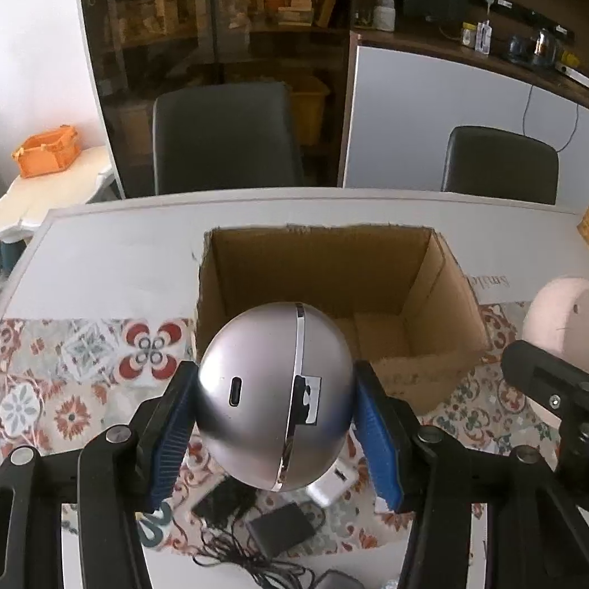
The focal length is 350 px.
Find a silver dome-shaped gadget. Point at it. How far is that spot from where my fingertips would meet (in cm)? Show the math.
Where the fingertips would meet: pixel (273, 371), depth ~ 13.1 cm
Silver dome-shaped gadget: pixel (275, 372), depth ~ 9.5 cm
Forward = object depth - fingertip depth = 9.5 - 13.1 = -3.6 cm
Right of the fingertips ~ 0.1 cm
Down from the fingertips ~ -0.9 cm
Straight-line distance = sqrt(forward**2 + right**2 + down**2) = sqrt((-3.6)**2 + 0.1**2 + (-0.9)**2) = 3.7 cm
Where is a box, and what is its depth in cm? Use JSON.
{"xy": [394, 288], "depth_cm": 38.7}
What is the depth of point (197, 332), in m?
0.25
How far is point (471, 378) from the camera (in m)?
0.37
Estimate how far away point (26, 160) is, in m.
1.19
